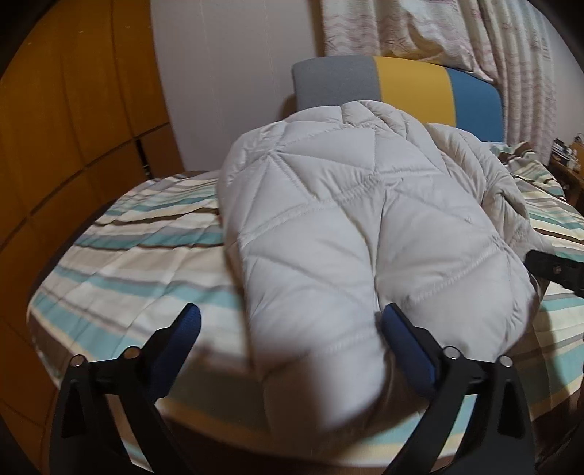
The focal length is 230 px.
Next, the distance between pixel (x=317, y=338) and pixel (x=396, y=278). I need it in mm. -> About 49 mm.
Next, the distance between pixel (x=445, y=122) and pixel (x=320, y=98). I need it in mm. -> About 605 mm.
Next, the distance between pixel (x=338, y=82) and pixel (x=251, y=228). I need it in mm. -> About 996 mm.
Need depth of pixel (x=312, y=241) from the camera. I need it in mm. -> About 121 mm.
